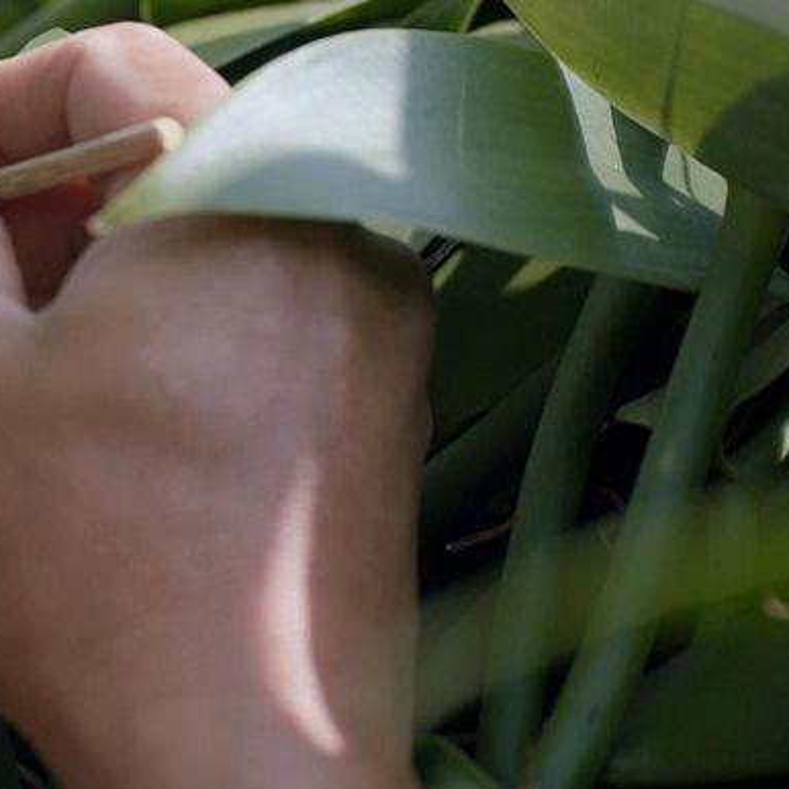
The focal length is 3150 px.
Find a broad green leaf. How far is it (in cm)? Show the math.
Position in the image: (442, 158)
Edges: (197, 127), (718, 195)
Apparent size = √((718 − 197)² + (195 − 127)²) = 525 px
Physical size ≈ 7.5 cm
Depth = focal length × physical size / apparent size = 3150 × 7.5 / 525 = 45.0 cm
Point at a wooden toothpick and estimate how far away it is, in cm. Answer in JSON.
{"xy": [52, 168], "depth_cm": 47.7}
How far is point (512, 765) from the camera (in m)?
0.46
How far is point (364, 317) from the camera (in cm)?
44.9
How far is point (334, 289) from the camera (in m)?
0.45
